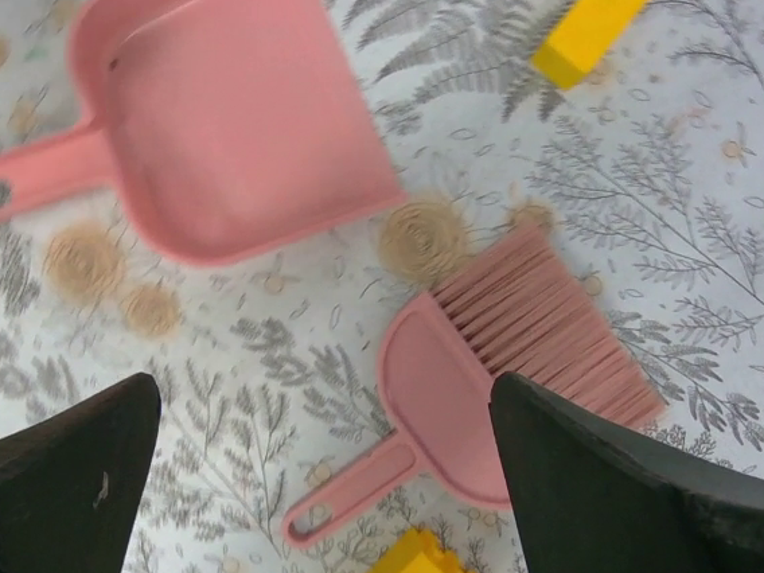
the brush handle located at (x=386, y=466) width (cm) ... 2.4
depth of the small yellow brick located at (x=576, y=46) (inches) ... 10.4
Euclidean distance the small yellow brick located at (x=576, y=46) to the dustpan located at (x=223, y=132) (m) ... 0.170
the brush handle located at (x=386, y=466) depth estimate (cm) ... 29.5
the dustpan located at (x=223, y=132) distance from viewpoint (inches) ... 11.4
